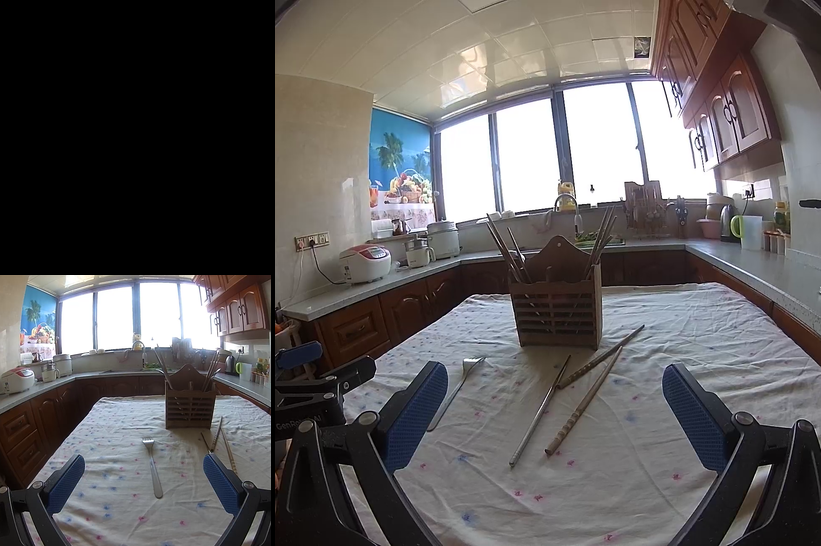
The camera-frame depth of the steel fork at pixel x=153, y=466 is 10.6 inches.
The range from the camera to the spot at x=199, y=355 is 63.0 inches.
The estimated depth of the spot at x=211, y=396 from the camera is 14.1 inches.
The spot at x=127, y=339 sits 78.1 inches from the camera.
